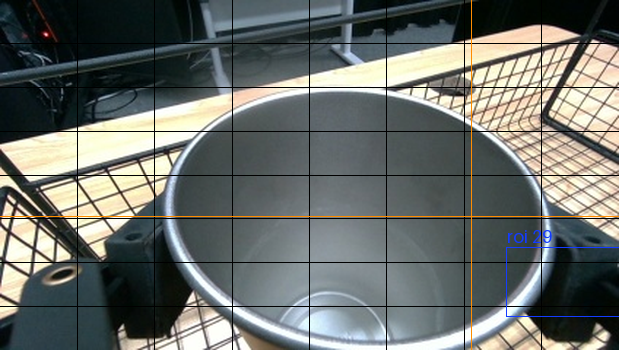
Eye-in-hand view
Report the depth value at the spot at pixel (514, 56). Approximately 217 mm.
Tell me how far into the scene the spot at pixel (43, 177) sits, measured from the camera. Its depth is about 243 mm.
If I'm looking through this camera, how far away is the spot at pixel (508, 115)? Somewhere near 292 mm.
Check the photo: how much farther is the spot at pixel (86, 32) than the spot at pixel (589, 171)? Roughly 1182 mm farther from the camera.
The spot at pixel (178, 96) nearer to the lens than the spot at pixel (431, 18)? Yep
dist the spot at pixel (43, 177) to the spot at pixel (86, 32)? Roughly 1561 mm.
